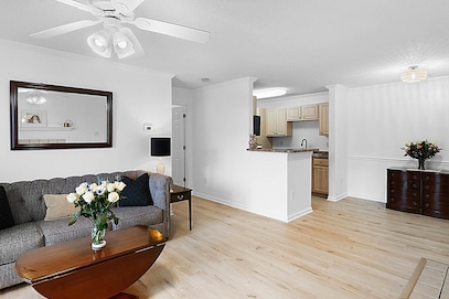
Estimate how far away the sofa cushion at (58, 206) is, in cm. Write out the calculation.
Edge pixels: (45, 209), (78, 209)
Real size: about 35.3 cm
Size in the image = 78 - 45 = 33 px
Focal length: about 260 px
Distance = focal length * real size / size in the image = 260 * 35.3 / 33 = 278.1 cm
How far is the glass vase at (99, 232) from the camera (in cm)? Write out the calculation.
Edge pixels: (99, 217), (98, 250)
Real size: about 25.2 cm
Size in the image = sqrt((99 - 98)^2 + (250 - 217)^2) = 33 px
Distance = focal length * real size / size in the image = 260 * 25.2 / 33 = 198.5 cm
